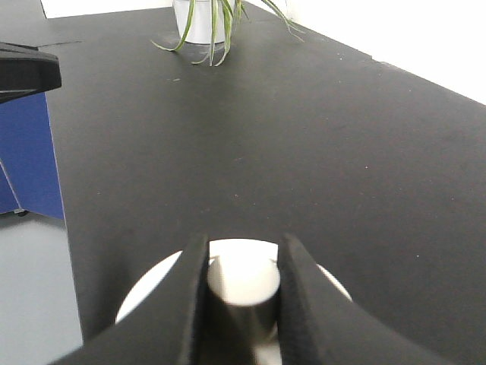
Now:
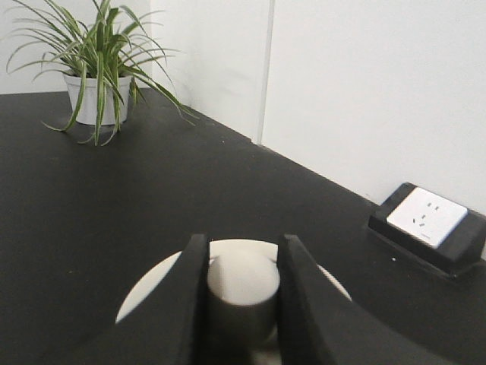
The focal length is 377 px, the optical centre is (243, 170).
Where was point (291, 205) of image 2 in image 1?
[437, 131]
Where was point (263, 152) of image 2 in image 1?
[390, 70]
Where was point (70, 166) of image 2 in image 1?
[193, 88]
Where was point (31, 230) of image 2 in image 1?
[180, 152]
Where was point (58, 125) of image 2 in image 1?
[167, 44]
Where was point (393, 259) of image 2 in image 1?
out of view
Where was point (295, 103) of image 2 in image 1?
[438, 10]
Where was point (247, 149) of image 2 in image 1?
[371, 67]
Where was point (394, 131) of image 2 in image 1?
out of view
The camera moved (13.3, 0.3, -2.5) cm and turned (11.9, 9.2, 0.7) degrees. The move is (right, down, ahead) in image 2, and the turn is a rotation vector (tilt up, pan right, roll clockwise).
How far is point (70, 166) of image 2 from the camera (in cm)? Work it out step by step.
Same point in image 1: (193, 88)
Lens distortion: small
With the camera's turn undone = (193, 88) rotated by (-11.9, -9.2, -0.7) degrees = (131, 167)
Shift in x = 131 − 70 = 61 px
Pixels from centre = 131 − 243 = -112 px
Depth = (focal length × move right − pixels from centre × move ahead) ÷ shift = (377 × 13.3 − (-112) × (-2.5)) ÷ 61 = (5014.1 − 280) ÷ 61 = 4734.1 ÷ 61 = 77.6 cm
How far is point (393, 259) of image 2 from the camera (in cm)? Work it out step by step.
Same point in image 1: out of view, so can't triangulate
Depth by eye ≈ 61.0 cm
